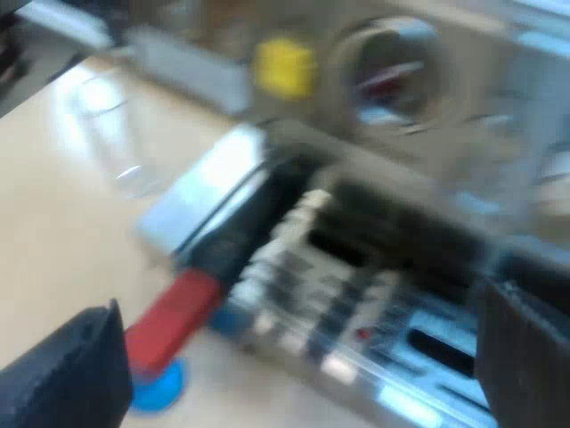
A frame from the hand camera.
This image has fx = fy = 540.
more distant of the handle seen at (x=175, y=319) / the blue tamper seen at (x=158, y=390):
The blue tamper.
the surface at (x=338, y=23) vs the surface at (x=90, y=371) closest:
The surface at (x=90, y=371).
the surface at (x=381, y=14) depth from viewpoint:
18.2cm.
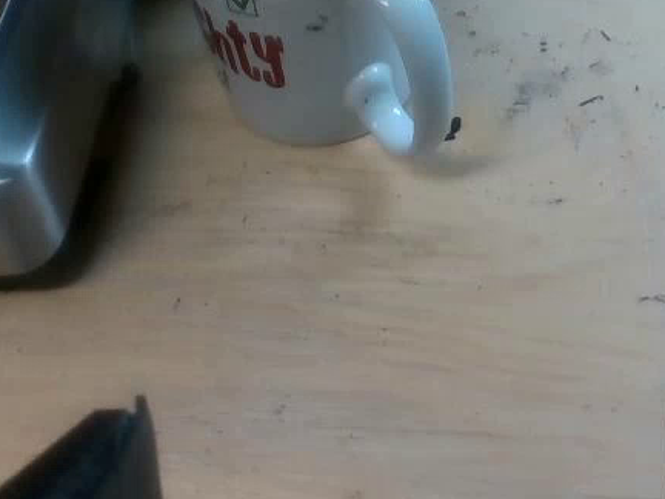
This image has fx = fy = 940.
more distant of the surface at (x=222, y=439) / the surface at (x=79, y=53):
The surface at (x=79, y=53).
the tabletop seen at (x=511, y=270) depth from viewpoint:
31.7cm.
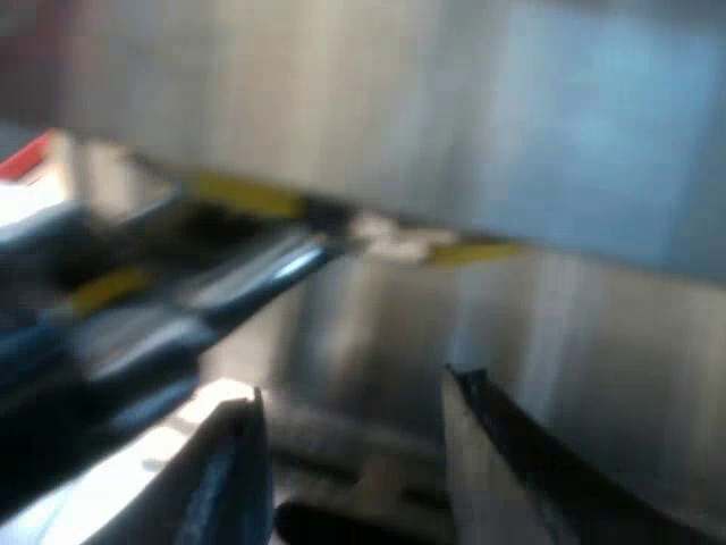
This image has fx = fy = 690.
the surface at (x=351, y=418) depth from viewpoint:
23.0cm.
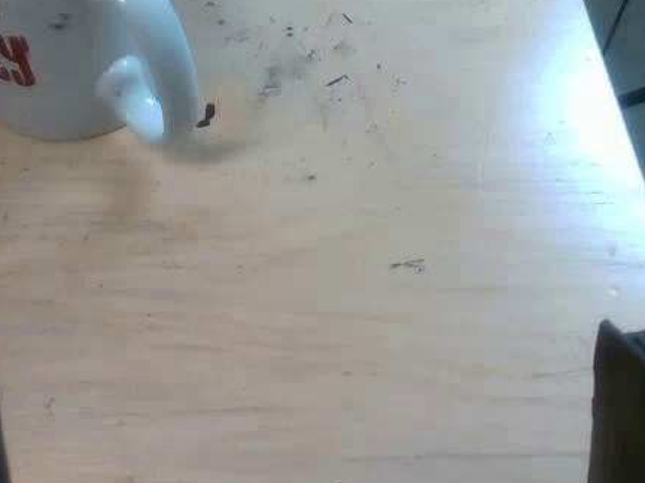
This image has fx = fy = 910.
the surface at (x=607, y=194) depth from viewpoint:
33.3cm.
